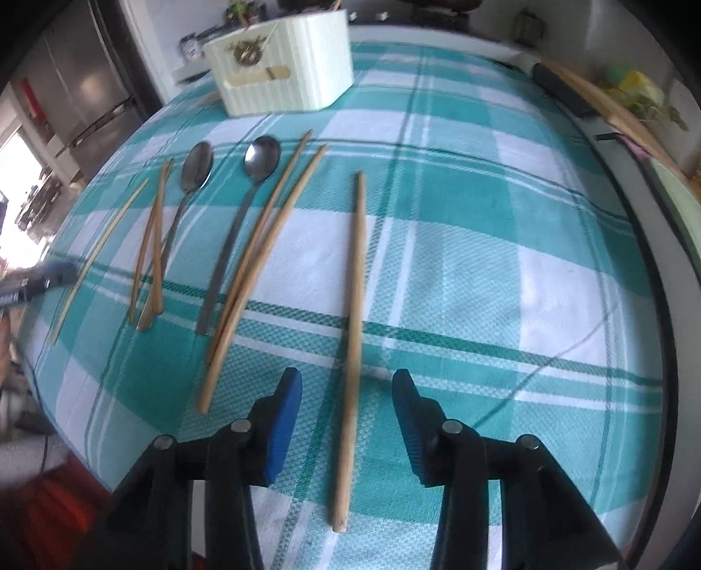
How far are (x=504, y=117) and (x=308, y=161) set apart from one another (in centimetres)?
26.0

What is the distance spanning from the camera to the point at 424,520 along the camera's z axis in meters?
0.095

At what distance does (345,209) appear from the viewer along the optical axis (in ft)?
0.594

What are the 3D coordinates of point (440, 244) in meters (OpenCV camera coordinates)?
(0.060, -0.037, 0.161)

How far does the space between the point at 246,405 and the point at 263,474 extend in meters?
0.073

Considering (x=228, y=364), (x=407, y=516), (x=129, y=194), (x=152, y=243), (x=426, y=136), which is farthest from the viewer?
(x=129, y=194)

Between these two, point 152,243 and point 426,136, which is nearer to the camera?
point 152,243

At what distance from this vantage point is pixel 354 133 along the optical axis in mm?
226

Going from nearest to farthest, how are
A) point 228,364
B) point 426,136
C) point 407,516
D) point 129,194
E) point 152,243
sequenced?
point 407,516
point 228,364
point 152,243
point 426,136
point 129,194

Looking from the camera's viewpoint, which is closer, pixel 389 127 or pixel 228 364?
pixel 228 364

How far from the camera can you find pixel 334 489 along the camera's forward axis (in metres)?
0.107

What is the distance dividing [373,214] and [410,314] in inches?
2.98

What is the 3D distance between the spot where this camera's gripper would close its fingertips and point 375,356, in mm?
18

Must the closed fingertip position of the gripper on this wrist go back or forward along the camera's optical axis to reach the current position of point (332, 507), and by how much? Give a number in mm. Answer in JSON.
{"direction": "back", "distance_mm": 26}

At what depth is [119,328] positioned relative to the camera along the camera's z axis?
0.158 m

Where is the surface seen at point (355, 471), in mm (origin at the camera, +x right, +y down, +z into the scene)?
(5, 81, 111)

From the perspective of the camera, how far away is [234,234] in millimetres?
183

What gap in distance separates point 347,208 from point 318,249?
0.040 m

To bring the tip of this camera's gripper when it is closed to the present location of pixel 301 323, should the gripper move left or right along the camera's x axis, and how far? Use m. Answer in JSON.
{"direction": "left", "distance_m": 0.026}

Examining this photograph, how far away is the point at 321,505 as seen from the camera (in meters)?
0.104

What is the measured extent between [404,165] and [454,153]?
5.5cm

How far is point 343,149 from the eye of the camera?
0.703ft

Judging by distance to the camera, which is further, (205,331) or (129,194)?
(129,194)

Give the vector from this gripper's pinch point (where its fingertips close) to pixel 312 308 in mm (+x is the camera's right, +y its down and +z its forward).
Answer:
(-20, -33, 22)

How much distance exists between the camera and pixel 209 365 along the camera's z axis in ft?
0.460

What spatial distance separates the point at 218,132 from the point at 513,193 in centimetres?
34.1

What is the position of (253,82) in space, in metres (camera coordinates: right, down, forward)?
(-0.110, -0.264, 0.227)
